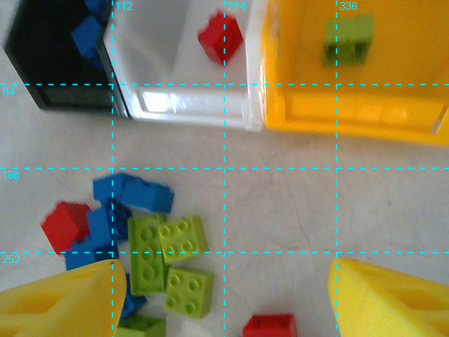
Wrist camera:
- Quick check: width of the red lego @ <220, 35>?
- 1.4 inches
